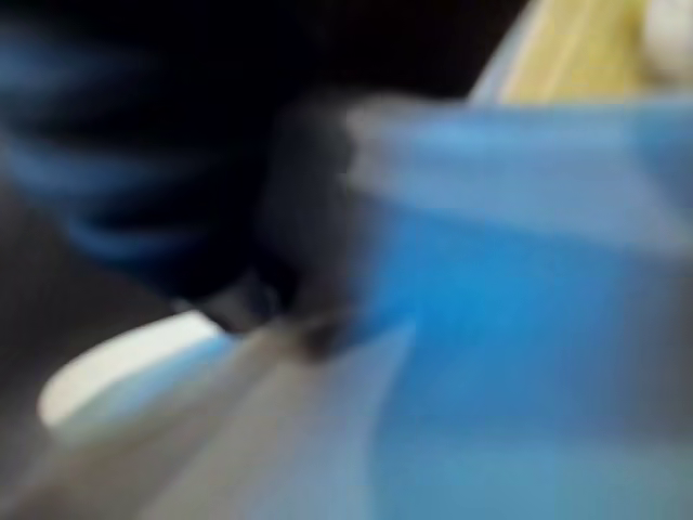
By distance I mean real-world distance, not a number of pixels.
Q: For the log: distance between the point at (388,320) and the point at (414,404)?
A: About 3.1 cm, straight-line.
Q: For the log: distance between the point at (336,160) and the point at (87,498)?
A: About 13.3 cm, straight-line.
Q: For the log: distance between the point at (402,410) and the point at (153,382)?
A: About 9.0 cm, straight-line.
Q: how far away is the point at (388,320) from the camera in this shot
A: Its depth is about 12.6 cm.
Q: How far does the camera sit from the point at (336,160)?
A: Roughly 9.1 cm.
